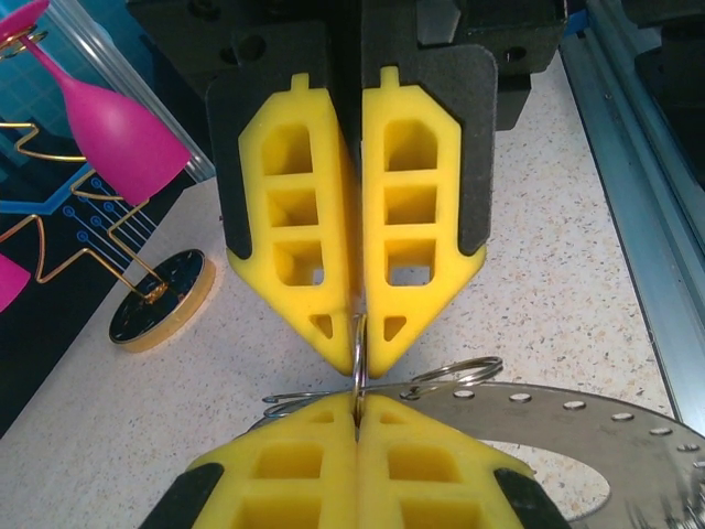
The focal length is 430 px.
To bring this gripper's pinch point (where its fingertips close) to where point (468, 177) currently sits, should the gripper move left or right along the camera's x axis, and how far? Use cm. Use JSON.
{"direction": "right", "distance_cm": 2.1}

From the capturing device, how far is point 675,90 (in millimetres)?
331

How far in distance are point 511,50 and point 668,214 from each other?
10.17 inches

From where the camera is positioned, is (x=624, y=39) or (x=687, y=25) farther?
(x=624, y=39)

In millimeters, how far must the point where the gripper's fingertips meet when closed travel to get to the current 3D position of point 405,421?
18

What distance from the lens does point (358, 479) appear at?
0.202 feet

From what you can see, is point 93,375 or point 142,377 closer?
point 142,377

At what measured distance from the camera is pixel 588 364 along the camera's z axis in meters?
0.245

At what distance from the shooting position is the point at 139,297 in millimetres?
570

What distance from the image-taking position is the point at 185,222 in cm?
73.8

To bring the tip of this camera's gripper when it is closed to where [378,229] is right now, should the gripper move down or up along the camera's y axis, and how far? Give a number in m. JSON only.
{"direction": "up", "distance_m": 0.041}

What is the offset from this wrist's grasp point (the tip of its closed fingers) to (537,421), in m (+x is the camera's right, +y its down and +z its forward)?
(0.045, 0.005, 0.014)

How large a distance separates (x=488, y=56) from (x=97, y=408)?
21.29 inches

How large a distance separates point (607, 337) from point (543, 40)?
0.204 metres

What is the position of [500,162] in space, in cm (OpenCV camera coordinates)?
(14.4, -9.8, 41.5)

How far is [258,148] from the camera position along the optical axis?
0.088 meters

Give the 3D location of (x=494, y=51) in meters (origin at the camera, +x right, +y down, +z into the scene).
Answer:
(0.036, -0.054, 0.108)

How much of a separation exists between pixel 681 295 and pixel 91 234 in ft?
2.512

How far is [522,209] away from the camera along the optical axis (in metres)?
0.357

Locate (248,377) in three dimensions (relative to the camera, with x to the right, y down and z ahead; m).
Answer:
(-0.093, 0.102, 0.385)

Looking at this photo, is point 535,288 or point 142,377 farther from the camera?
point 142,377

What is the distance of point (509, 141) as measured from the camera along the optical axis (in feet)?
1.413

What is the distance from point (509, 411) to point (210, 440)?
31.4cm

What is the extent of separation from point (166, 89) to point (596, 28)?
2.287 ft

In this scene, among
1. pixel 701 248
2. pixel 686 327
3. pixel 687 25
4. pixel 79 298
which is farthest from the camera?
pixel 79 298

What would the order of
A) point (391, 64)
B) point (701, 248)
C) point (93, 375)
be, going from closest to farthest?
point (391, 64)
point (701, 248)
point (93, 375)

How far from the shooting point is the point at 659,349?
0.235 metres
